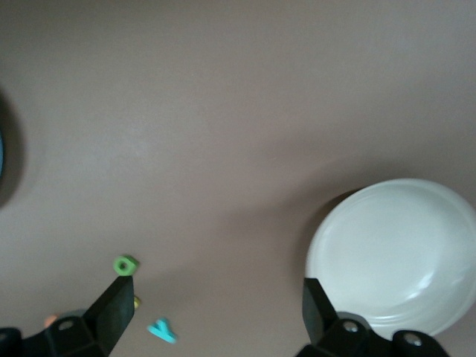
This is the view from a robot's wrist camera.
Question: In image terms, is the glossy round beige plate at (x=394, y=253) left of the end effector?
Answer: nope

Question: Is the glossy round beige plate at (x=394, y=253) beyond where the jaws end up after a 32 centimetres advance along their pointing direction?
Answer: nope

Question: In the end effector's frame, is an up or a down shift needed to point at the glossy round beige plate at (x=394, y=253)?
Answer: down

